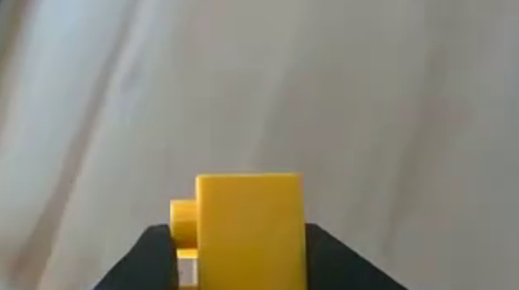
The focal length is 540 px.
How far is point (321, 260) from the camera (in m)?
0.089
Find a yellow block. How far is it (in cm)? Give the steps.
Pixel: (244, 229)
Opposite edges: (198, 269), (304, 263)
Span in pixels = sqrt((304 - 198)^2 + (269 - 263)^2) = 106 px
True span: about 1.8 cm
Distance = focal length * true span / span in pixels = 540 * 1.8 / 106 = 9.2 cm
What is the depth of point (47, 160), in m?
0.296
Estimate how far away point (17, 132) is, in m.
0.307
